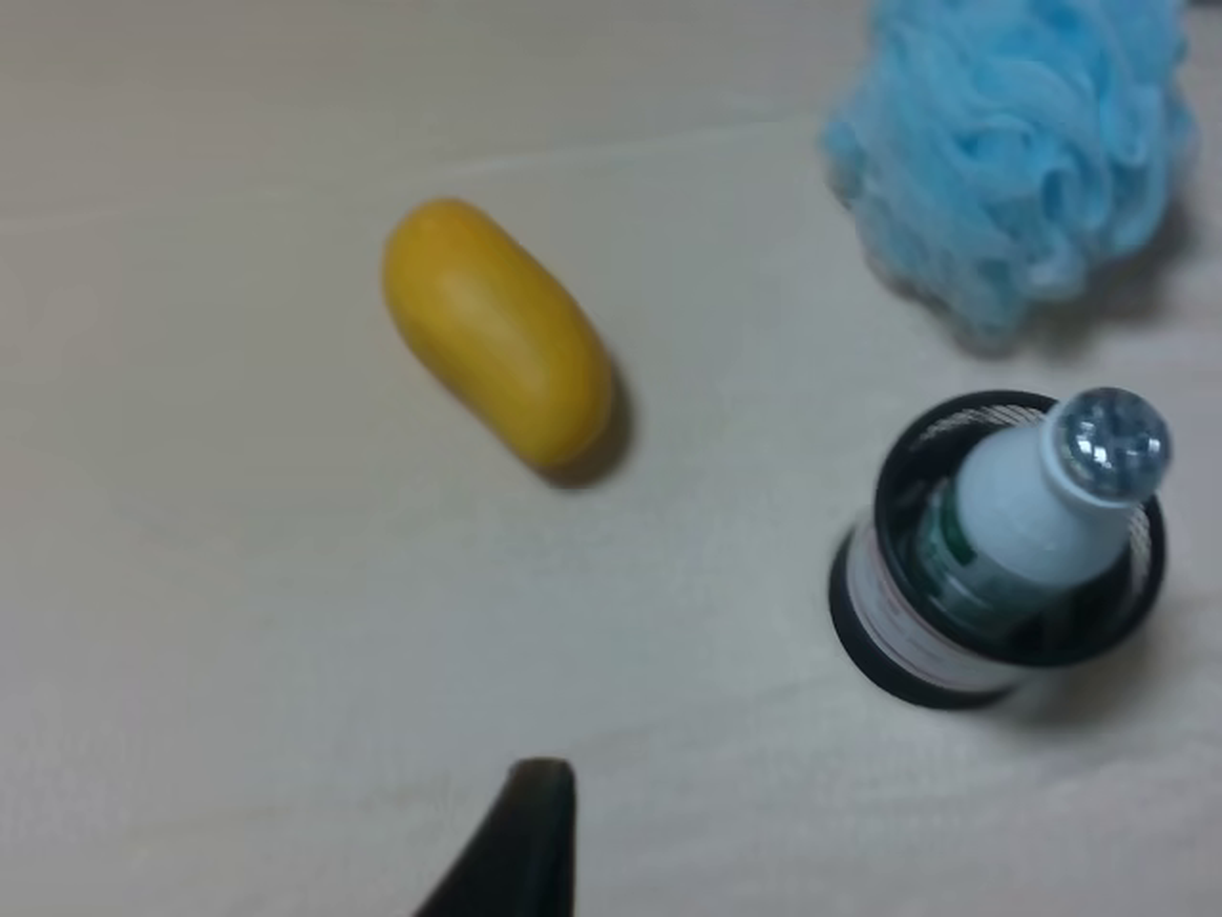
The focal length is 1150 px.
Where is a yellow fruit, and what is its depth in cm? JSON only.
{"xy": [482, 310], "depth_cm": 42.2}
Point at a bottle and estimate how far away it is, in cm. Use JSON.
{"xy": [1028, 524], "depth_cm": 32.8}
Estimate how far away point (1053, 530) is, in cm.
32.4
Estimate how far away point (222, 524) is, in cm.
44.6
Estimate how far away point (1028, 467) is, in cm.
32.5
